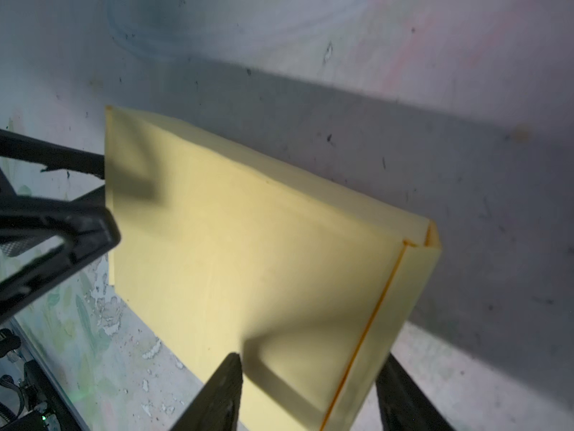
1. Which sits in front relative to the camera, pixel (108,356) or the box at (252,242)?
The box at (252,242).
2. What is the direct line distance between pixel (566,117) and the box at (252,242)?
115 millimeters.
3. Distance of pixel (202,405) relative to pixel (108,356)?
272 millimeters.
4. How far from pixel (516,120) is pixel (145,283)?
172 millimeters.
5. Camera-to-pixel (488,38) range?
86 millimeters.
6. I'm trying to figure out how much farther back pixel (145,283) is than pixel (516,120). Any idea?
44 millimeters.
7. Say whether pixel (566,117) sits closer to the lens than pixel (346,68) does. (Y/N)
Y.
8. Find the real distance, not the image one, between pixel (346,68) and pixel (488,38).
53 millimeters.
